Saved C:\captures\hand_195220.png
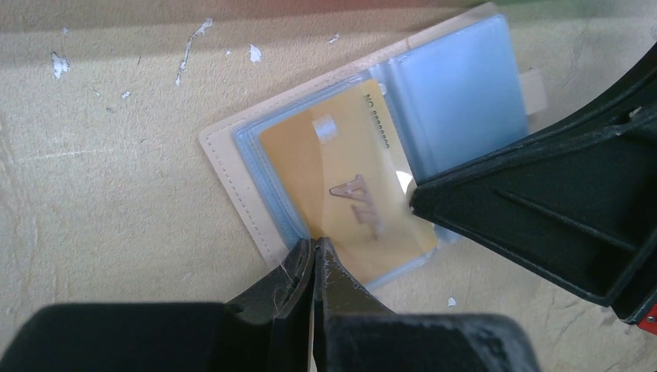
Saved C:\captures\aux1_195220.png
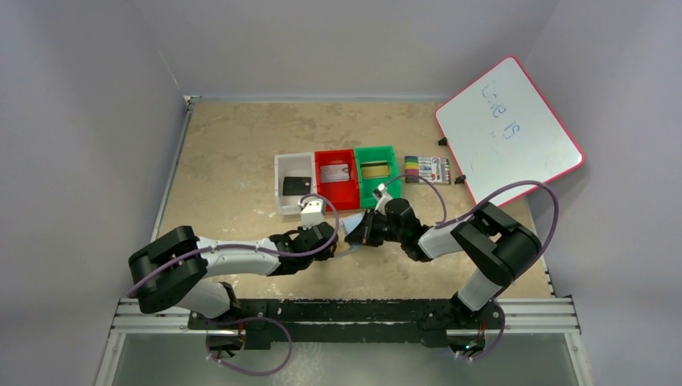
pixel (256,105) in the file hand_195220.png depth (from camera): 143 mm
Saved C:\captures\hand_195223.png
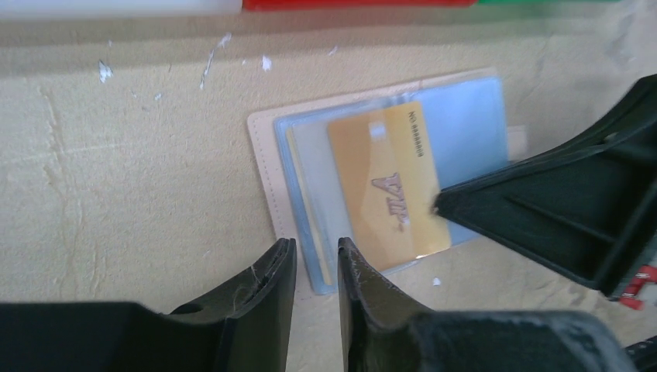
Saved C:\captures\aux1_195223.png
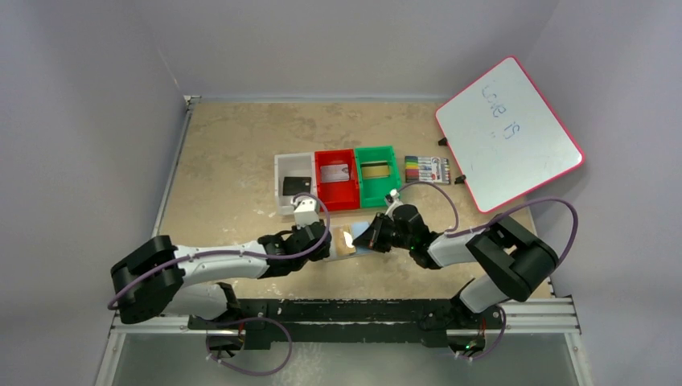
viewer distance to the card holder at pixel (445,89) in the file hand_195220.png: 150 mm
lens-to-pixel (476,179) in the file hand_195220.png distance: 135 mm
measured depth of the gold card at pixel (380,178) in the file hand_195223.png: 177 mm
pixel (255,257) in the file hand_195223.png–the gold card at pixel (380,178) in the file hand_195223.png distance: 77 mm
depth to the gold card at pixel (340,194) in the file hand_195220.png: 145 mm
